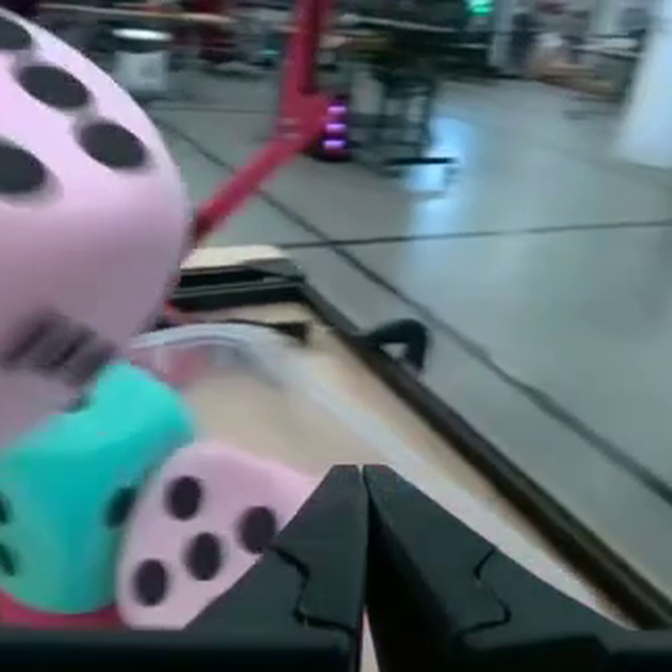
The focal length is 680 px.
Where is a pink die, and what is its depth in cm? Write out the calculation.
Pixel: (225, 496)
Endpoints: (123, 617), (255, 457)
Span in the image = √((255 - 123)² + (617 - 457)²) = 207 px
Real span ≈ 7.9 cm
Depth = focal length · real span / span in the image = 680 · 7.9 / 207 = 26.0 cm
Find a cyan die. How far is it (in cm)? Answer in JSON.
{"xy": [36, 505], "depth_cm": 24.6}
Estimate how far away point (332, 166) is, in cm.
476.2
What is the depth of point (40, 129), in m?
0.15
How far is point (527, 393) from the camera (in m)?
2.38
